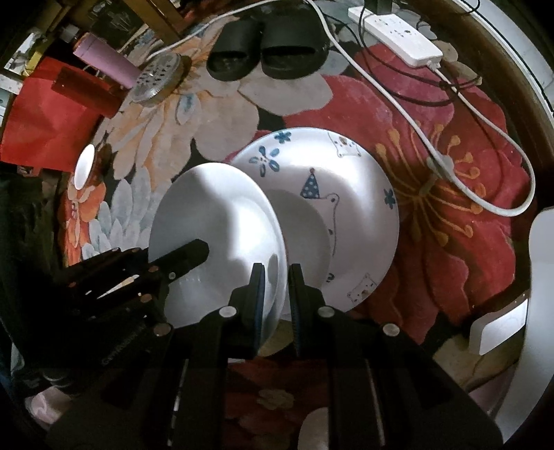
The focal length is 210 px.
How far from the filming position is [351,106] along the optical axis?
24.5cm

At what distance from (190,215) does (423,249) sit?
0.246 meters

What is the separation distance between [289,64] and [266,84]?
4.9 centimetres

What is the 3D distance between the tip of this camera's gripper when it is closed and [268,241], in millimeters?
24

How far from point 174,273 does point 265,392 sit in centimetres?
25.1

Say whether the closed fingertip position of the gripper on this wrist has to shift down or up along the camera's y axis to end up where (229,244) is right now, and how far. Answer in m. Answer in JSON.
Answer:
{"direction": "up", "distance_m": 0.019}

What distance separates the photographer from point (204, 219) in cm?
14.3

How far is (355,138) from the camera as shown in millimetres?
240

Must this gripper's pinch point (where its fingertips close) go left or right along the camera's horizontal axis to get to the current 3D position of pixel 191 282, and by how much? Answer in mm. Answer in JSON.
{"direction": "left", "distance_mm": 61}

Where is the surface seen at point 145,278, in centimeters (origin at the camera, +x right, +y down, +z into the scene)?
(-7.7, 3.5, 10.8)

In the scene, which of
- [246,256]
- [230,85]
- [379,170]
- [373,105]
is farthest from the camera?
[230,85]

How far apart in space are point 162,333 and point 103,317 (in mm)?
46

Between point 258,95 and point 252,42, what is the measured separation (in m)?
0.105

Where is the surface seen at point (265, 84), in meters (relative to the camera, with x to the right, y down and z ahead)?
(-0.013, -0.210, 0.281)

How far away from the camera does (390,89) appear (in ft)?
0.758

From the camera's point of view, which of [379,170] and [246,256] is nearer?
[246,256]

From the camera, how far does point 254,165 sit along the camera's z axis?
22.5cm

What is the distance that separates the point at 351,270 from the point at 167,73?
1.461 feet

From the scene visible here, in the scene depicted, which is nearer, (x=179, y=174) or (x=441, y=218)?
(x=441, y=218)

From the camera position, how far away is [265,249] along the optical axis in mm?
134

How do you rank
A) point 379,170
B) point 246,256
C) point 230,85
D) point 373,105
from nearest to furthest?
point 246,256 → point 379,170 → point 373,105 → point 230,85

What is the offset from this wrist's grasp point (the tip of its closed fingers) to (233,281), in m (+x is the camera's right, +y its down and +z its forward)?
(-0.029, 0.007, 0.015)

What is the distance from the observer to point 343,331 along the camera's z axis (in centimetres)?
6.5

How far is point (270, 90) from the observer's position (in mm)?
278

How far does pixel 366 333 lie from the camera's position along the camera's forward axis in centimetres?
6.7

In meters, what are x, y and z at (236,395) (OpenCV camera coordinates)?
(-0.058, 0.277, 0.246)
